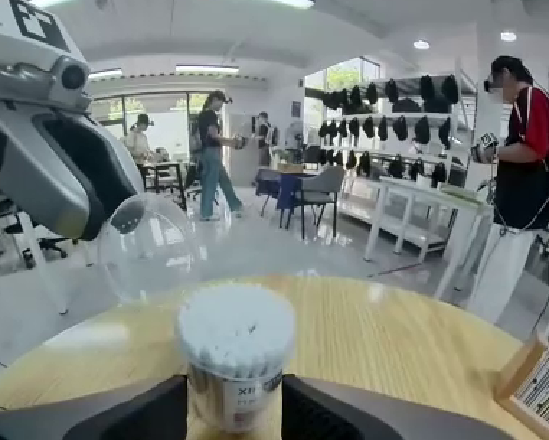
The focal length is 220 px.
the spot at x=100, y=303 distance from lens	1.08 metres
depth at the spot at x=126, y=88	4.38 metres
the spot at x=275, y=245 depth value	2.19 metres
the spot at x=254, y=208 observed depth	3.51 metres
